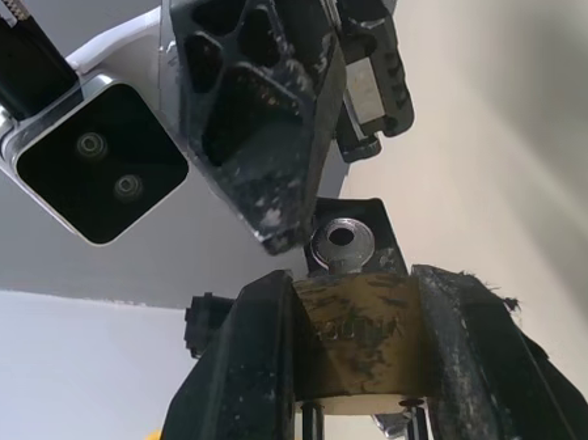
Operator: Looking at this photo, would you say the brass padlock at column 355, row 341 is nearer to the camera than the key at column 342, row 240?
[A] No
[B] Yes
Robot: B
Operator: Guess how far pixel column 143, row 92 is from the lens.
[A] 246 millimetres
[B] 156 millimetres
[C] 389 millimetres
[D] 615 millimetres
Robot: B
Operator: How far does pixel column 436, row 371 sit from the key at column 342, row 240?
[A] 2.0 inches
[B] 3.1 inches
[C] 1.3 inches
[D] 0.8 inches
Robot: A
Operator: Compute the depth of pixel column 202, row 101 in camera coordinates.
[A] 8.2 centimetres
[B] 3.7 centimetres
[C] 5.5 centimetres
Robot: A
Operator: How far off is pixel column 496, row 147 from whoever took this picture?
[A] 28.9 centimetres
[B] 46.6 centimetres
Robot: A
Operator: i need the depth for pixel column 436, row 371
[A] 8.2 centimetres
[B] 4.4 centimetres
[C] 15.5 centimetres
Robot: A
